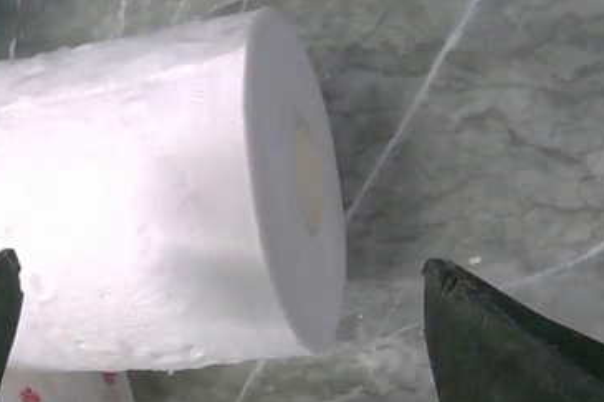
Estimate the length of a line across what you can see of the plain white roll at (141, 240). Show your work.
Real size ~ 9.9 cm
Opposite edges: (103, 44), (166, 369)
Size in the image = sqrt((166 - 103)**2 + (369 - 44)**2) = 331 px
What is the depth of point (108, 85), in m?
0.199
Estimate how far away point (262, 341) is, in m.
0.201
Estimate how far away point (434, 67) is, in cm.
26.9
